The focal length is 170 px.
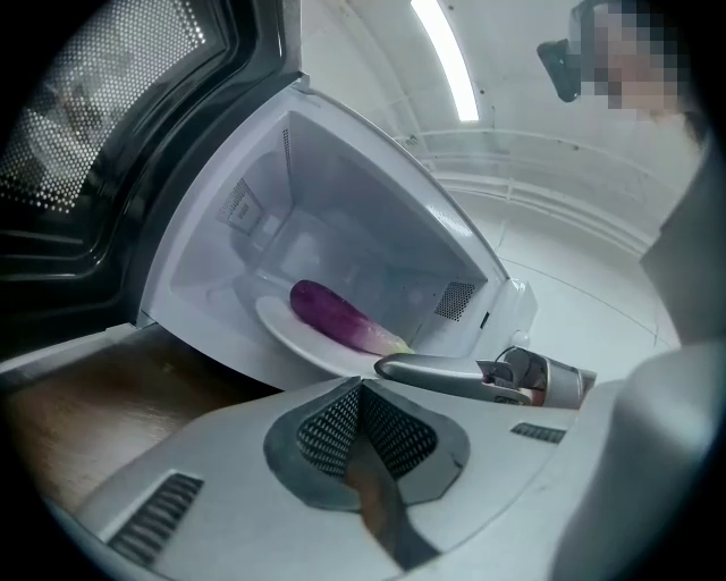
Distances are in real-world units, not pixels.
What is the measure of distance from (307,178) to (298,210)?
0.143m

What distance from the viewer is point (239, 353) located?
0.372ft

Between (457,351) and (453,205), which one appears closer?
(453,205)

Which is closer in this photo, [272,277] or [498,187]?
[272,277]

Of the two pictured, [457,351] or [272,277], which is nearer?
[457,351]

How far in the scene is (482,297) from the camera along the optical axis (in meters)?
0.191

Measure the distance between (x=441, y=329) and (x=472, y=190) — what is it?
2390mm

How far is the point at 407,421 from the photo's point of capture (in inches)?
2.52

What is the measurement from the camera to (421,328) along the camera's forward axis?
9.80 inches

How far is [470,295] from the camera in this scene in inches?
8.00

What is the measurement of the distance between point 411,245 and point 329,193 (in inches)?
5.57

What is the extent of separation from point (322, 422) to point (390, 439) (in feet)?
0.123

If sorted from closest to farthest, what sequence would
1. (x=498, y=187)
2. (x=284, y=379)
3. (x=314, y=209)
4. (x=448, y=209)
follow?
1. (x=284, y=379)
2. (x=448, y=209)
3. (x=314, y=209)
4. (x=498, y=187)

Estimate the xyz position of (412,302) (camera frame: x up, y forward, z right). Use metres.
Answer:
(-0.022, 0.295, 0.087)

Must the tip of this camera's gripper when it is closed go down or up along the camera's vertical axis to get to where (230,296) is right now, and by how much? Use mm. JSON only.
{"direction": "up", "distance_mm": 47}

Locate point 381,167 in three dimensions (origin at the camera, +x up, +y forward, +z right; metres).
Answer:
(0.104, 0.126, 0.016)

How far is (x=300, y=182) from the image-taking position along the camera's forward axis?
0.709 feet

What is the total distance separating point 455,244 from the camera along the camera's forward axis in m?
0.168

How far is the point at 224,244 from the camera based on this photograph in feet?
0.605

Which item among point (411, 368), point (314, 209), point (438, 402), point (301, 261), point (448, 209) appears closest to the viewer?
point (438, 402)

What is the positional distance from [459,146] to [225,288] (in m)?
3.024

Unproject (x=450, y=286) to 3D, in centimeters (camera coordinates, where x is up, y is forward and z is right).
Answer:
(0.5, 23.9, 13.1)

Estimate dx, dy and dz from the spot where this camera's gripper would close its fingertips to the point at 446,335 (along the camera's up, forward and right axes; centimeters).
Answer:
(-0.6, 9.8, 10.1)

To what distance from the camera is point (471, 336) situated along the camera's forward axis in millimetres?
193

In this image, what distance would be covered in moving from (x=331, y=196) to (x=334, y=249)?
0.156 metres

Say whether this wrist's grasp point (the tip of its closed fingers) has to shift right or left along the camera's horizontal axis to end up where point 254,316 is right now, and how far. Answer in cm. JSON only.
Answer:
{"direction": "left", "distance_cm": 11.1}

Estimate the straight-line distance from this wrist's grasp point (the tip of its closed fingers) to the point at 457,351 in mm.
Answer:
136
